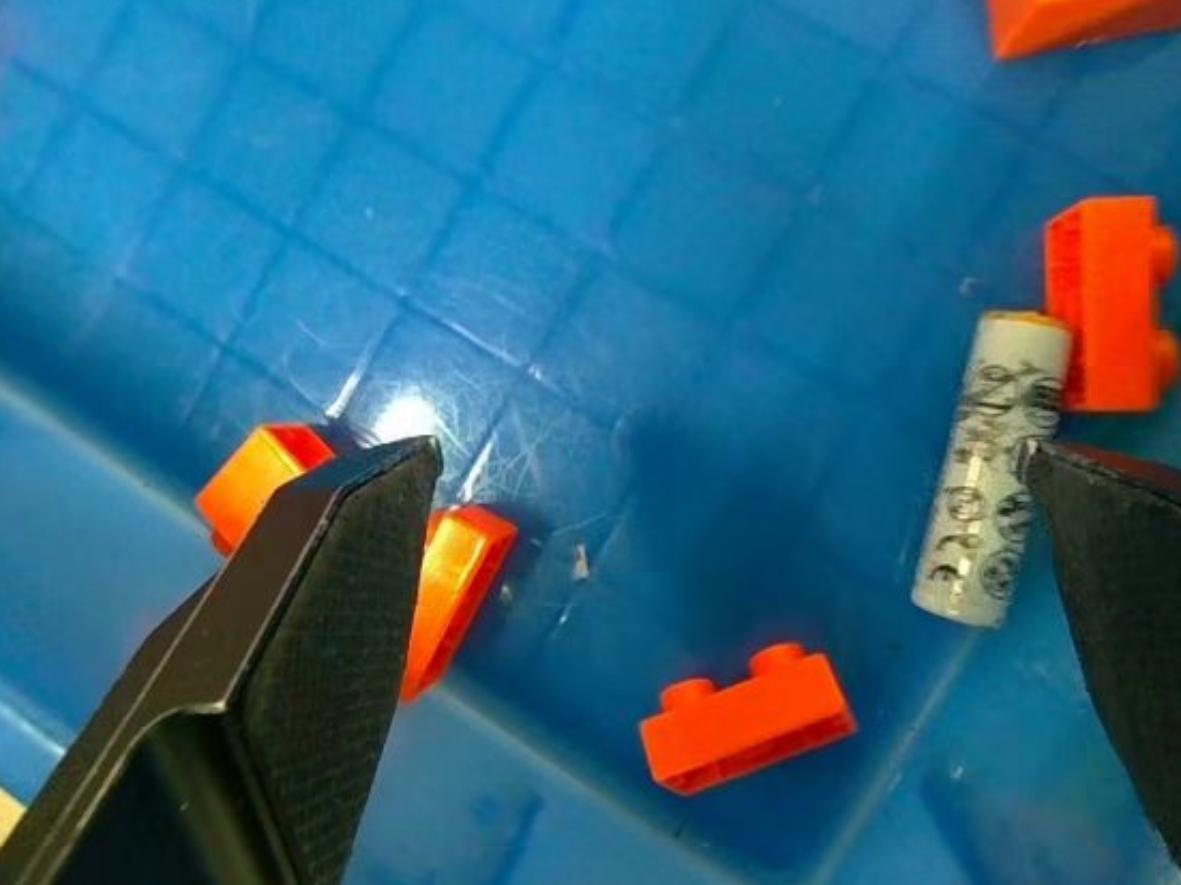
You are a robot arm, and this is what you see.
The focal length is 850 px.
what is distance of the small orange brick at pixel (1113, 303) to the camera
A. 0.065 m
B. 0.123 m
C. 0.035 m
B. 0.123 m
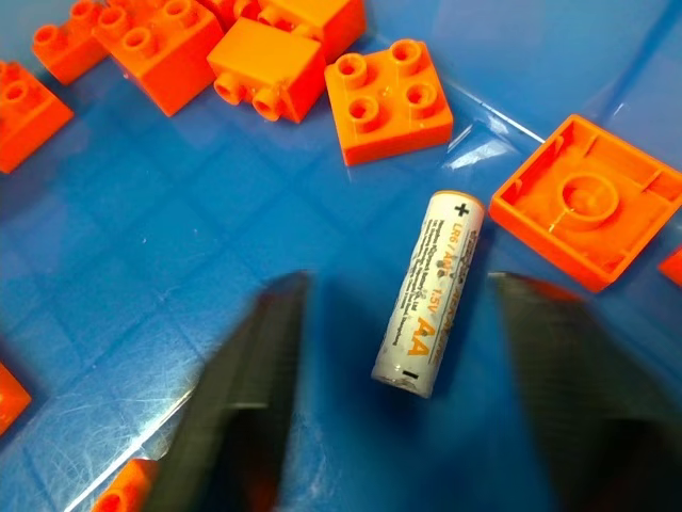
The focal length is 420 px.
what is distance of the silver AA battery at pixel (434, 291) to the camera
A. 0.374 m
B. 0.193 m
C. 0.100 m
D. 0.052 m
C. 0.100 m
